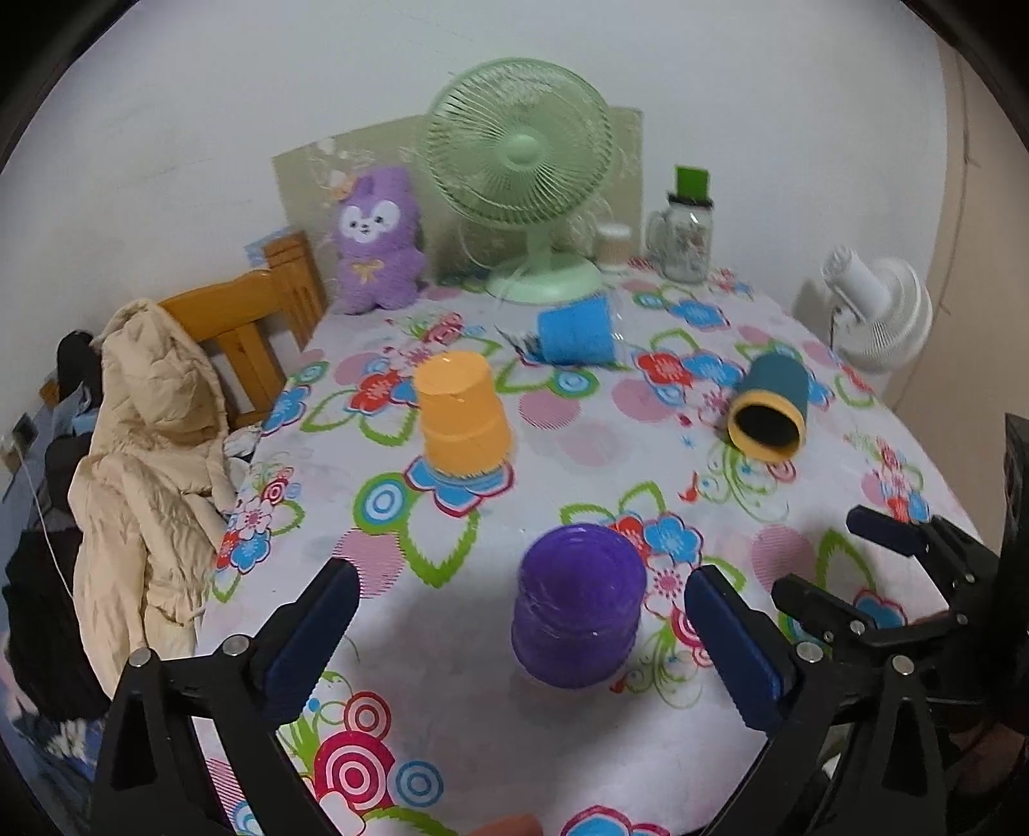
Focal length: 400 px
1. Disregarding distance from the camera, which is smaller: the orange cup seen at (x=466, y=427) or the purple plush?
the orange cup
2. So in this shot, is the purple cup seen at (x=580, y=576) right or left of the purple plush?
right
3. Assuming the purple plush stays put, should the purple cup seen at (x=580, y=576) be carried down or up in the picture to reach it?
up
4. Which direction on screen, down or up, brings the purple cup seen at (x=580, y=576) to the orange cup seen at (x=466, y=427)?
up
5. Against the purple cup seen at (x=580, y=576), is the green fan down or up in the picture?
up
